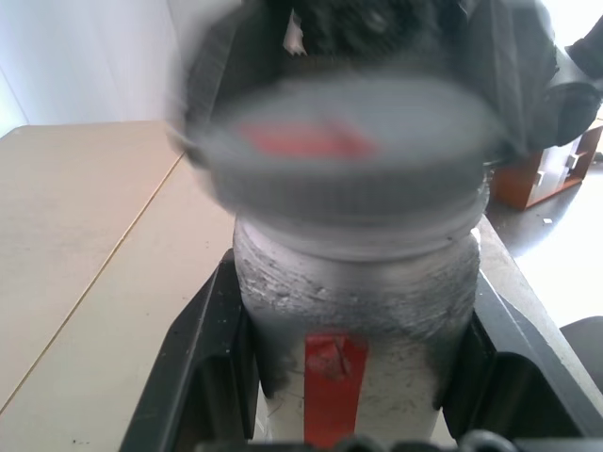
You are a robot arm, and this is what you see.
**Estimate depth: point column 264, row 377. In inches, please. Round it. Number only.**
3

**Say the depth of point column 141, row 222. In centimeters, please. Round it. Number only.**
42

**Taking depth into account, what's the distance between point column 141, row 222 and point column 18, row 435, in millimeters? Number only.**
235

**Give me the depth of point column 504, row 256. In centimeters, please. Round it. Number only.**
32

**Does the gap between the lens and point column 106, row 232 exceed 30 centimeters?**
Yep

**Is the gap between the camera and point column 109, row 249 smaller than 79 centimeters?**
Yep

